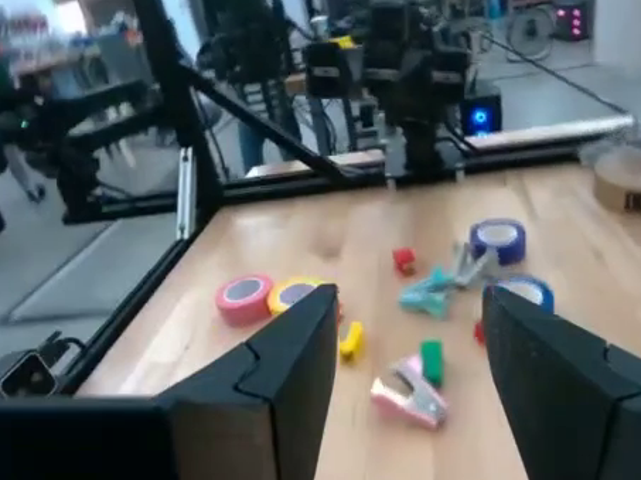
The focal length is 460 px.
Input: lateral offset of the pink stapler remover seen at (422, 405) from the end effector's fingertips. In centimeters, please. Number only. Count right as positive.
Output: 2.7
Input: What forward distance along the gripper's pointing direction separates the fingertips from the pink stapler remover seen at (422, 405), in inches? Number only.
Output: 6.9
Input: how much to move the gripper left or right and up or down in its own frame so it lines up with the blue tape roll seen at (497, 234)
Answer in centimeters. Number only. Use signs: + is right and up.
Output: 12.8, -13.0
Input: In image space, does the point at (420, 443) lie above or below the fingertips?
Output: below
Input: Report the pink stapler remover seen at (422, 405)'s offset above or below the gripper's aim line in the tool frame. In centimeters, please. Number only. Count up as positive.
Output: -18.7
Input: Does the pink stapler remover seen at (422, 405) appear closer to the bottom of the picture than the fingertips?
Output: yes
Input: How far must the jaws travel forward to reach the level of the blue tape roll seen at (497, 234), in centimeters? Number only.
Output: 37.9
